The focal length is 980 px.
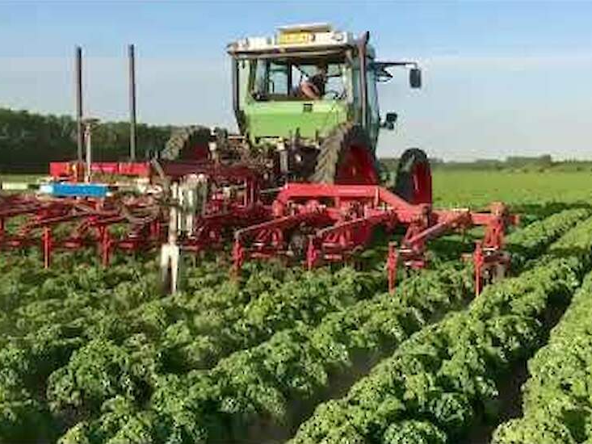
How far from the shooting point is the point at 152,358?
7013 millimetres

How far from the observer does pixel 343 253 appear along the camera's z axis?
36.8ft

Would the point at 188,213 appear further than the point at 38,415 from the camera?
Yes

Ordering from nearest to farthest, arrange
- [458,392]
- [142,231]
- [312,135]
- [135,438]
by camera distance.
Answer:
[135,438] → [458,392] → [142,231] → [312,135]

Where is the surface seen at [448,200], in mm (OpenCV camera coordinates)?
(5999, -841, 38567)

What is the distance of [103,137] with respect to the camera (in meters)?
32.9

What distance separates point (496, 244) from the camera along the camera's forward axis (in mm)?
11333

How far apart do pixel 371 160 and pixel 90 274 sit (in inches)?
199

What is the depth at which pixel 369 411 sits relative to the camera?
583 cm

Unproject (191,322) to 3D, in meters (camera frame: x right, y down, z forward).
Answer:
(-0.88, 0.84, 8.25)

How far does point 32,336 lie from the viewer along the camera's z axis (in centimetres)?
765

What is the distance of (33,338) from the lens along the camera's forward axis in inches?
297

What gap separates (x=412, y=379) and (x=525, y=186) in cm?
5513

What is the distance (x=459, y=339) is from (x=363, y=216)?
13.5ft

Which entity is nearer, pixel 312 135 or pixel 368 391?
pixel 368 391

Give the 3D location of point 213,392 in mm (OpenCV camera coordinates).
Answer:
(-522, 1082, 6225)

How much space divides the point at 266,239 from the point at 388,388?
19.0ft

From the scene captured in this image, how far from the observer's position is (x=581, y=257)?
1447 cm

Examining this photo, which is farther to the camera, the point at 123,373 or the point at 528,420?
the point at 123,373

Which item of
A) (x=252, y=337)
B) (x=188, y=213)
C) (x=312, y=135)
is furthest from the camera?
(x=312, y=135)

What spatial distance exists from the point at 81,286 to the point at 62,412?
3825mm

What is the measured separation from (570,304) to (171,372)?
17.4ft

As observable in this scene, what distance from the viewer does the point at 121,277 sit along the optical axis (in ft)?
35.6
